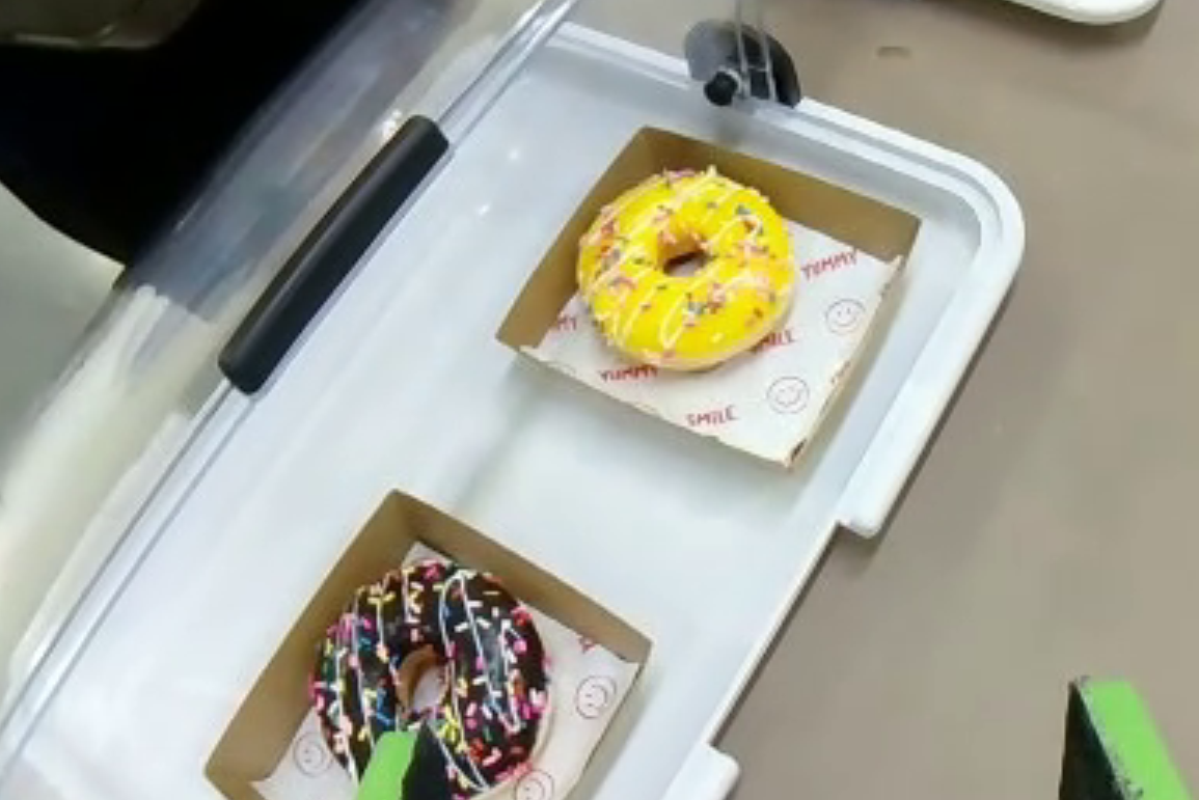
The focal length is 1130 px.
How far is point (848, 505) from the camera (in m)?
0.430
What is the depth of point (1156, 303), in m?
0.483
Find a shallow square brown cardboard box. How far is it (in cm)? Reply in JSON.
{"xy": [272, 714], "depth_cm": 41.6}
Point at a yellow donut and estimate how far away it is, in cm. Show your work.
Position in the image: (680, 322)
Edges: (593, 316), (782, 221)
Span in the image = sqrt((782 - 593)**2 + (316 - 221)**2) = 212 px
True span ~ 9.0 cm
Depth = focal length * true span / span in the image = 1130 * 9.0 / 212 = 48.0 cm
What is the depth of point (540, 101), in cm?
57.4
